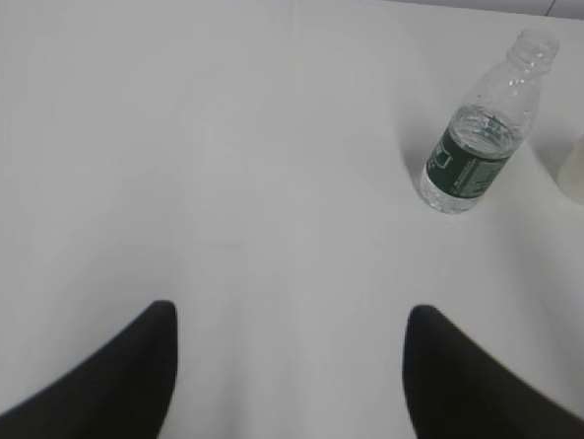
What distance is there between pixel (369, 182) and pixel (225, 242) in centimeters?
Looks like 14.7 cm.
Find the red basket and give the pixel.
I don't see any red basket in this image.
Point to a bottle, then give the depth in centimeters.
(472, 144), 37.2 cm
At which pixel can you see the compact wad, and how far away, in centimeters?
I'd need a view that shows the compact wad, and this one doesn't.
